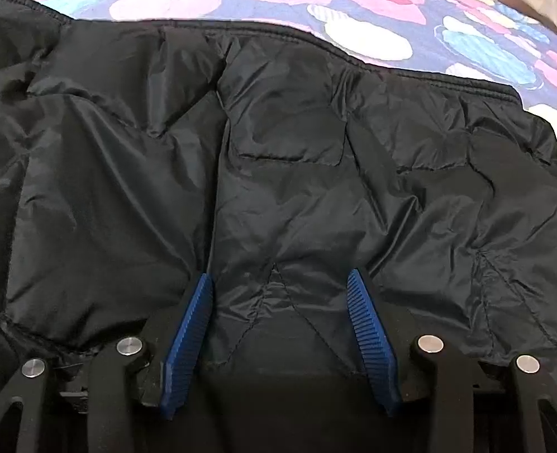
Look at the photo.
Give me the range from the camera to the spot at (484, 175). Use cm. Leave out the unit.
15.0
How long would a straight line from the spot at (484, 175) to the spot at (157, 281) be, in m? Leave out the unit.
0.160
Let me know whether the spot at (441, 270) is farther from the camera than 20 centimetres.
No.
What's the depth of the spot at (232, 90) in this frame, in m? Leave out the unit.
0.164
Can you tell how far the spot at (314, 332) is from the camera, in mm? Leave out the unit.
116
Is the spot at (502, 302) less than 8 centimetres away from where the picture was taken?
No.
